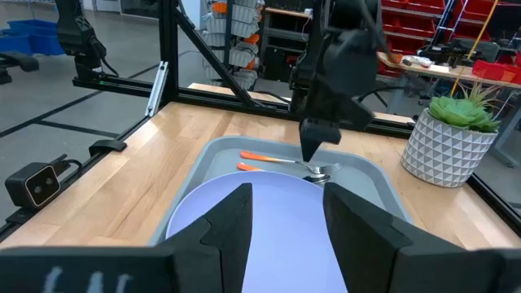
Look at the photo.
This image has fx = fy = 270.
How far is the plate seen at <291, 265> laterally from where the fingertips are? From here, 1.0 in to the right.
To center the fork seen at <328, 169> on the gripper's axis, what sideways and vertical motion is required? It's 4.8 in to the right and 6.5 in down.
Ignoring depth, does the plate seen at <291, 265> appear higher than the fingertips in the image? No.
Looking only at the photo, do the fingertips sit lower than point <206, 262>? No.
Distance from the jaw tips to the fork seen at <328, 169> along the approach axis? Estimated 15.0 in.
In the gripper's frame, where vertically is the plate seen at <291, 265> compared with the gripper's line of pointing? Nudge it 7.5 in down.
